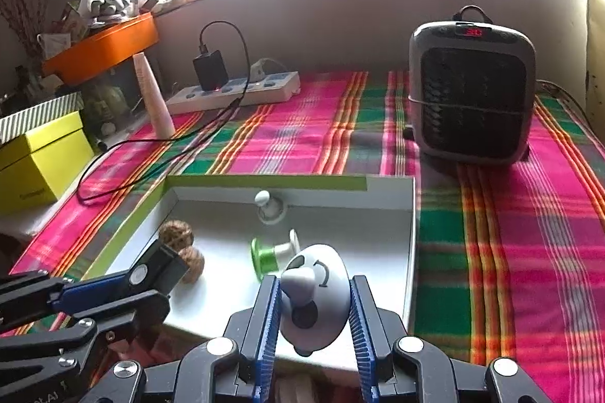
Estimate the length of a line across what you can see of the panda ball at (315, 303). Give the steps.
Real size ≈ 4.3 cm
Opposite edges: (315, 244), (315, 351)
Size in the image = 351 - 244 = 107 px
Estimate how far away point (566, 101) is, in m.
0.365
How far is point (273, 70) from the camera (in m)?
0.541
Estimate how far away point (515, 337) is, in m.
0.153
